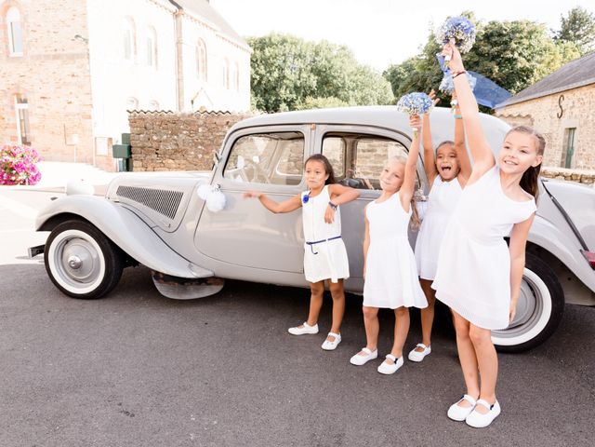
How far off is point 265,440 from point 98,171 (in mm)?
18044

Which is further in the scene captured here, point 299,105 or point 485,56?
point 299,105

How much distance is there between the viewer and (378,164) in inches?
140

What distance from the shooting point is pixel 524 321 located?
3.30 m

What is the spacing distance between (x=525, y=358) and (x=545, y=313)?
0.38 meters

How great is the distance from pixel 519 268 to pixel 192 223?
2824 millimetres

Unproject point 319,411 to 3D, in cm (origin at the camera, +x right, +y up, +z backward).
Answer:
(13, -111, -259)

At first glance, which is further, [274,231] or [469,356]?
[274,231]

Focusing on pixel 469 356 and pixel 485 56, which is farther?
pixel 485 56

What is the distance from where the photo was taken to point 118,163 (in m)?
18.4

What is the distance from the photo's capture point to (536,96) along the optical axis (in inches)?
768

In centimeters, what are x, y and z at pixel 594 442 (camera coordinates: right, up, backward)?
(159, -118, -234)

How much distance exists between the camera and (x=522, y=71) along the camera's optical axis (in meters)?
33.2

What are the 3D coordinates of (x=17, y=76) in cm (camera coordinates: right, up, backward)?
(-1355, 708, -2109)

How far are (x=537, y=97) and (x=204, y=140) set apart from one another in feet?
48.9

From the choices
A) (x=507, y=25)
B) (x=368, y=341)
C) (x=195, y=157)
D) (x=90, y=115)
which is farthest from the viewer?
(x=507, y=25)

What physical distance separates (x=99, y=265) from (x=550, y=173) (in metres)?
7.99

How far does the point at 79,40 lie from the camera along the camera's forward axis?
19781 mm

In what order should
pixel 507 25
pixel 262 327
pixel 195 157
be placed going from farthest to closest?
pixel 507 25
pixel 195 157
pixel 262 327

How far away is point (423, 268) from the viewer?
3111 mm

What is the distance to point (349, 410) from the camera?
2.61 meters

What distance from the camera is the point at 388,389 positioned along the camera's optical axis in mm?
2840

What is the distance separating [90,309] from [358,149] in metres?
2.86
